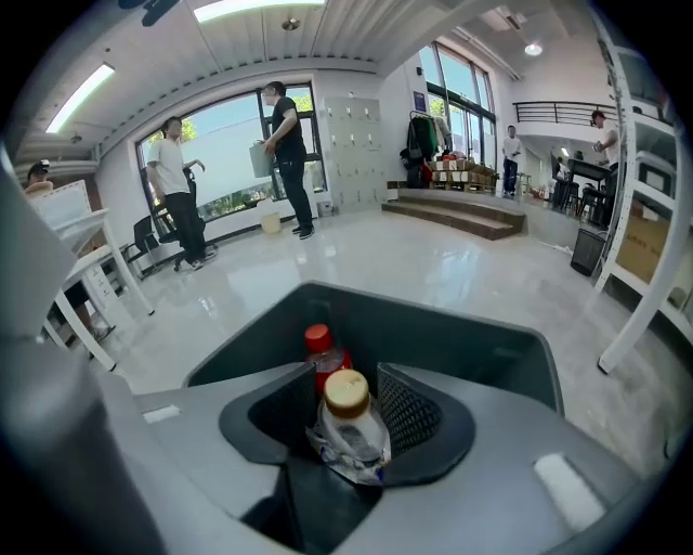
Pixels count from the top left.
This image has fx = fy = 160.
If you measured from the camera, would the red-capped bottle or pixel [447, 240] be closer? the red-capped bottle
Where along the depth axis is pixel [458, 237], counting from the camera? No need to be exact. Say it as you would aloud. one hundred ten centimetres
